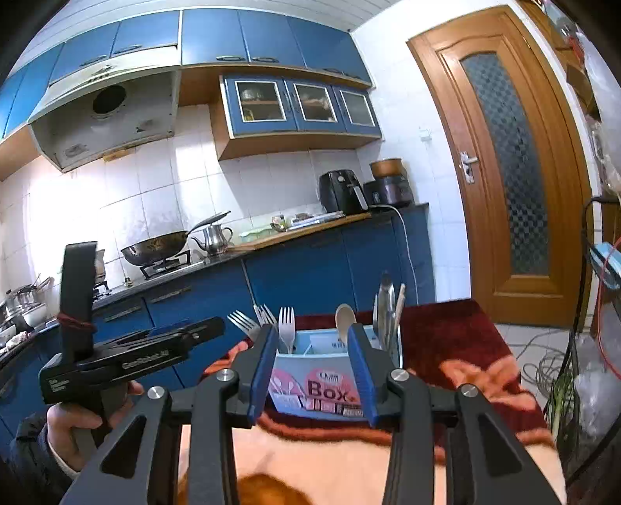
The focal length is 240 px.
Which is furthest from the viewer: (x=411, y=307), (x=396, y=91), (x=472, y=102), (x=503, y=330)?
(x=396, y=91)

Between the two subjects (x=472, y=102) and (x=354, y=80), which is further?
(x=354, y=80)

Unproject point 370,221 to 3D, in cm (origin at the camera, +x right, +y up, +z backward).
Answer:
(29.9, 15.8, -117.6)

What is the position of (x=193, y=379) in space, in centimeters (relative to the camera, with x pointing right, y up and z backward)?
(-43.0, -45.5, -70.9)

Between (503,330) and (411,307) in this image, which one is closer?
(411,307)

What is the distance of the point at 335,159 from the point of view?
1.70 meters

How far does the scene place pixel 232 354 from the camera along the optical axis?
49.4 cm

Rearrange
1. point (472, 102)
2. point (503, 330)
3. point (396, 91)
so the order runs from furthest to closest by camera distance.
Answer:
point (396, 91), point (503, 330), point (472, 102)

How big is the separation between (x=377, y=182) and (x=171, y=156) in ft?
4.10

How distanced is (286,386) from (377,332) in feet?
0.46

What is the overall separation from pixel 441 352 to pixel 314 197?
137.9 centimetres

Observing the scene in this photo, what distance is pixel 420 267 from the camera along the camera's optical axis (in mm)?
1437

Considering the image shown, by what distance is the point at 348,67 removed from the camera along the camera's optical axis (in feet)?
4.26

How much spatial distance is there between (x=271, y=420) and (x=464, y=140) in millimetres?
1462

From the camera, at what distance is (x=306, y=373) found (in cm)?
26.0

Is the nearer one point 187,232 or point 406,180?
point 187,232

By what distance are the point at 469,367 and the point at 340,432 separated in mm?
212

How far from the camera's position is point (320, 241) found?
1010 mm

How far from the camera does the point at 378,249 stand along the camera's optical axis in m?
1.21

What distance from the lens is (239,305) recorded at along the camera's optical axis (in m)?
0.82

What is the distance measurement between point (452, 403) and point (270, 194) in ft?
4.77

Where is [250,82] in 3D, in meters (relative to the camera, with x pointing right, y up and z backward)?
(-0.318, 0.918, -1.025)

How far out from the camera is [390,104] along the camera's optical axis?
140.7 centimetres
